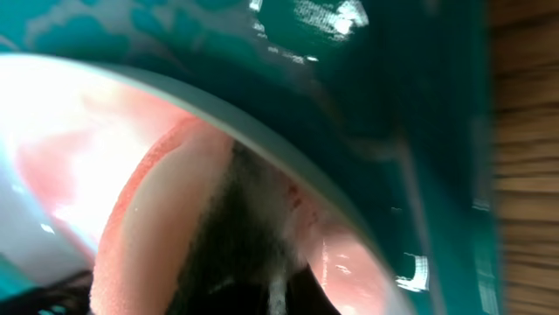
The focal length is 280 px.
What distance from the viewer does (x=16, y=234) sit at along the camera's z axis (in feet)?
0.515

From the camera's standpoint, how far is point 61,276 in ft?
0.525

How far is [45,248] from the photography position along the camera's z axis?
0.159 m

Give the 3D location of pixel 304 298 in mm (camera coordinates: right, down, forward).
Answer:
(6, 30, 60)

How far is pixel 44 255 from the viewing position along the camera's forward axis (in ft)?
0.524

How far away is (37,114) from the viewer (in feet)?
0.416

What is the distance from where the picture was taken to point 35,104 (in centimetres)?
12.4

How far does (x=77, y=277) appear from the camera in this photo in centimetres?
16.1

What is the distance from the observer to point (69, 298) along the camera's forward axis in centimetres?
15.4

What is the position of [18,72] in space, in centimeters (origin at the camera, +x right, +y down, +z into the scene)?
(-10.7, -3.5, 11.6)

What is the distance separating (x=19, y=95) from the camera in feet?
0.402

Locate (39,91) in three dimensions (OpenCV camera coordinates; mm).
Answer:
(-102, -28, 121)
